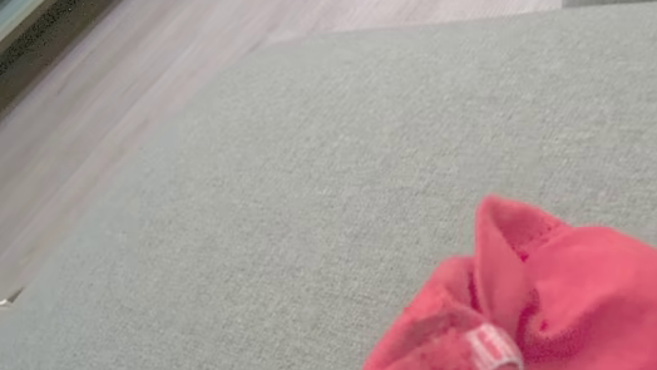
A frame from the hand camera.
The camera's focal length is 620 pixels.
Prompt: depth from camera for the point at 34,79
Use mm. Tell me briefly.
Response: The point at 34,79 sits 2222 mm from the camera.

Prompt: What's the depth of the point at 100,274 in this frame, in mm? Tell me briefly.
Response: Measured from the camera, the point at 100,274 is 417 mm away.

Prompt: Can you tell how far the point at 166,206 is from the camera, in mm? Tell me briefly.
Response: Looking through the camera, the point at 166,206 is about 430 mm away.

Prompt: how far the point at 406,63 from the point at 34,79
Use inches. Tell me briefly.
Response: The point at 406,63 and the point at 34,79 sit about 81.3 in from each other.

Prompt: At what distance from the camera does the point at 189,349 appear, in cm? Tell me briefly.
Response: Looking through the camera, the point at 189,349 is about 30.7 cm away.

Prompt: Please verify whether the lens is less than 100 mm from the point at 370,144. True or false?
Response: false

